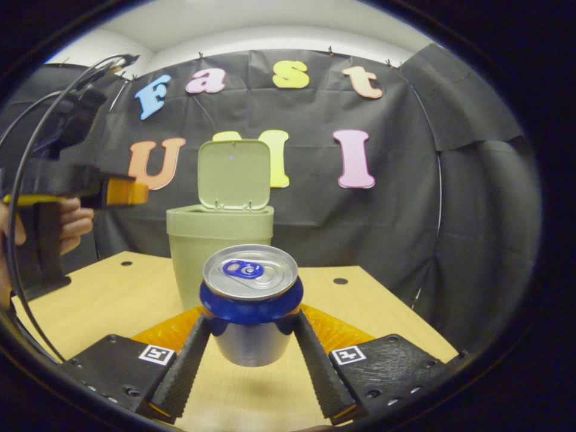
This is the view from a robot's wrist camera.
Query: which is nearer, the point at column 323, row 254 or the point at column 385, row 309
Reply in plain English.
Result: Pretty sure it's the point at column 385, row 309.
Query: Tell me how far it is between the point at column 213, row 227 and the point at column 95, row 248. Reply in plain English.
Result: Around 1.010 m.
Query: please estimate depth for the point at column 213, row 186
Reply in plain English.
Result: I'd say 0.479 m.
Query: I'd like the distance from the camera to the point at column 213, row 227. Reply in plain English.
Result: Close to 0.307 m.
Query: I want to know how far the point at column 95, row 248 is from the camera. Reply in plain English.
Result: It's 0.641 m away.
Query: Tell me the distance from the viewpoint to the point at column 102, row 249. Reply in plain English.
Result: The point at column 102, row 249 sits about 0.702 m away.
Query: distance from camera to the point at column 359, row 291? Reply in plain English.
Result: The point at column 359, row 291 sits about 0.577 m away.
